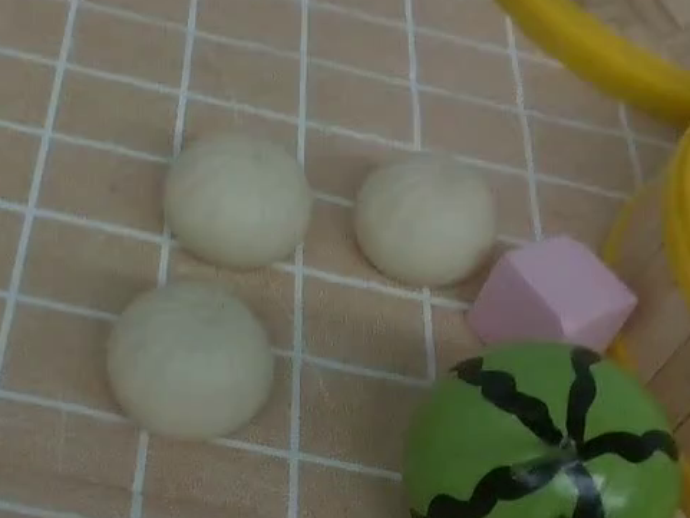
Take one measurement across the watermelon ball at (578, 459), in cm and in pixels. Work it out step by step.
Physical span ≈ 7.2 cm
Opposite edges: (405, 488), (676, 443)
Apparent span = √((676 - 405)² + (488 - 443)²) = 275 px
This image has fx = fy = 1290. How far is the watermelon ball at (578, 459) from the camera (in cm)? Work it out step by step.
Distance = focal length × physical span / apparent span = 1290 × 7.2 / 275 = 33.8 cm
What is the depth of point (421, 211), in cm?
43.9
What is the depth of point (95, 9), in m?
0.518
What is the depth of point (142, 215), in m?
0.452
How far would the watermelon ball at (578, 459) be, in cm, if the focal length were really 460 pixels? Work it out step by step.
Distance = focal length × physical span / apparent span = 460 × 7.2 / 275 = 12.0 cm
